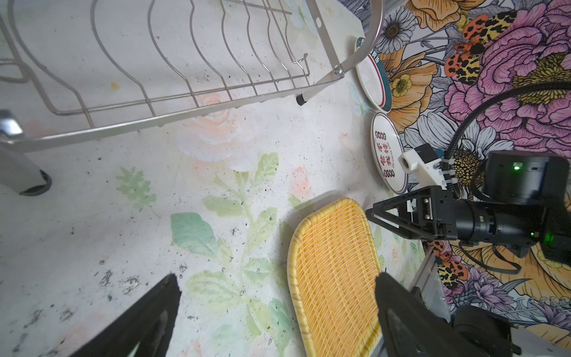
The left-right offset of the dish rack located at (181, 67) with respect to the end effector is 10.3cm to the left.
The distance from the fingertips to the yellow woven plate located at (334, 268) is 22.8cm.
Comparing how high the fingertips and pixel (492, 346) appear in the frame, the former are higher.
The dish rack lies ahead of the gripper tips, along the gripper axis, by 17.3cm.
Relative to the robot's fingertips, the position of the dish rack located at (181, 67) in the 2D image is higher.
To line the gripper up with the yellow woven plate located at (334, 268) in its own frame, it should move 8.0cm to the right and 16.2cm down.
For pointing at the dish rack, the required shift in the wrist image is up.
